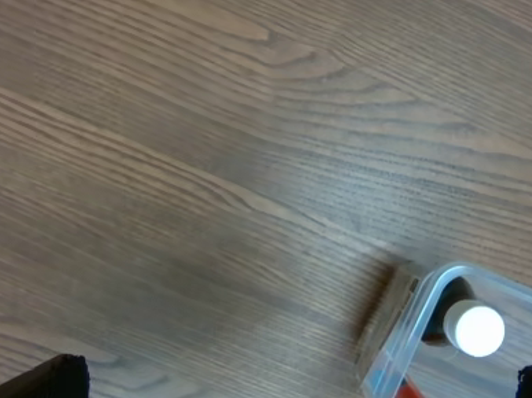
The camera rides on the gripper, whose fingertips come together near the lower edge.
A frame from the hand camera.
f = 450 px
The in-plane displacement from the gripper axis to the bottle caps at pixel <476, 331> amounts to 10 centimeters right and 10 centimeters down.
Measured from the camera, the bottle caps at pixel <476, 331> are 26 centimeters away.
